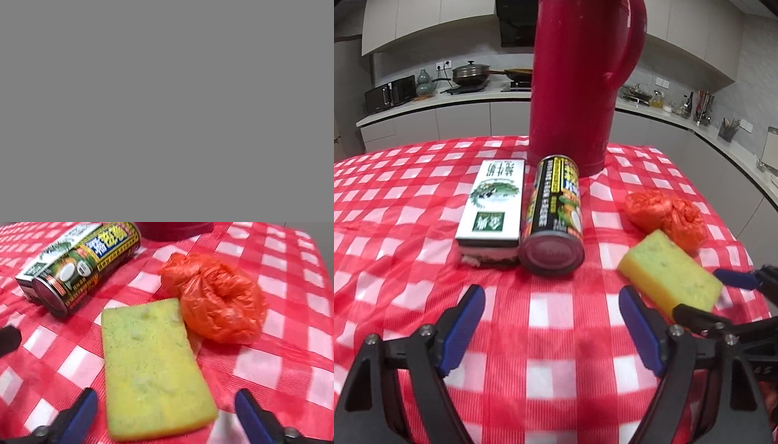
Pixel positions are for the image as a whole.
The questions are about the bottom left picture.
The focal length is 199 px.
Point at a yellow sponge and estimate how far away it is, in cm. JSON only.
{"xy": [153, 372], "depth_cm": 12.1}
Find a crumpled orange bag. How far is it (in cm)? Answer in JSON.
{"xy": [218, 302], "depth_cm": 12.7}
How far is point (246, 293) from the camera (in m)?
0.13
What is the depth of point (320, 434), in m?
0.10
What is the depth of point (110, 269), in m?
0.20
